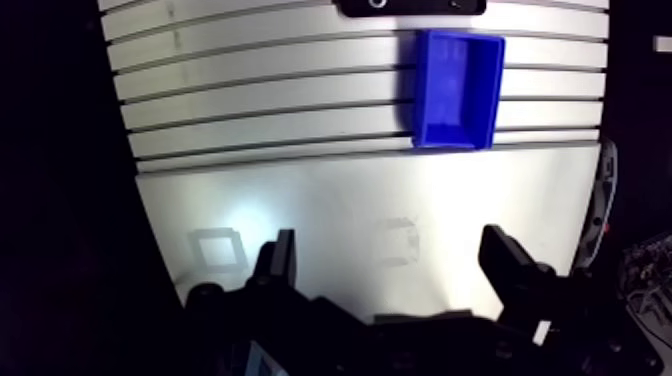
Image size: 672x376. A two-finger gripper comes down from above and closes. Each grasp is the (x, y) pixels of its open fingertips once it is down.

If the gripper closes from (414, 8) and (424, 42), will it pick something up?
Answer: No

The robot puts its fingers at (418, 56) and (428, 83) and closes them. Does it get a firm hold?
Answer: No

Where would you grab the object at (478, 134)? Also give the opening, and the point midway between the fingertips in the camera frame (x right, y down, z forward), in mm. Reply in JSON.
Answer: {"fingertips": [[468, 95], [507, 85]], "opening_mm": 61, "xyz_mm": [226, -138, 473]}

